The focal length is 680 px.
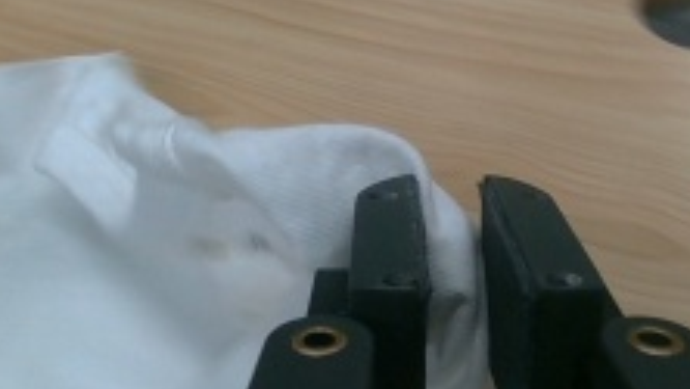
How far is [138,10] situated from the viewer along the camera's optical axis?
0.310 meters

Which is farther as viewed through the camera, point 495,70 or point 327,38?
point 327,38

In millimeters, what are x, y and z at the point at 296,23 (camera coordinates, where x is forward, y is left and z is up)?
(277, 19, 70)

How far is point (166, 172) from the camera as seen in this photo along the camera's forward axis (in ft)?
0.709

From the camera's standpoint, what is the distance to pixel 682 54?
0.716 ft

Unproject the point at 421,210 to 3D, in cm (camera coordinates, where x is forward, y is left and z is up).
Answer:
(10.8, -1.2, -0.2)

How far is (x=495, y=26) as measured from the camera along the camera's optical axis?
0.248m

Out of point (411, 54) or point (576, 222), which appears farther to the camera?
point (411, 54)

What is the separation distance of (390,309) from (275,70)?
196mm

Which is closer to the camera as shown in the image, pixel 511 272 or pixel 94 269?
pixel 511 272

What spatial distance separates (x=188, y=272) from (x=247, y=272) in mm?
19

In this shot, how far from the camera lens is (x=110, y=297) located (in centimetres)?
21.1

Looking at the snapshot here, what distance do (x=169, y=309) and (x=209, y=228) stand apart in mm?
26

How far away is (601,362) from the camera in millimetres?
72

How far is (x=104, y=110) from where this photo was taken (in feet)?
0.849

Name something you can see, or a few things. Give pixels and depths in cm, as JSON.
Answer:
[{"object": "shirt", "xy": [48, 272], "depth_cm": 22.1}]

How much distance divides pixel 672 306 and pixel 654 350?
11.2 centimetres

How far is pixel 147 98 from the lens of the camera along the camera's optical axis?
26.3 centimetres
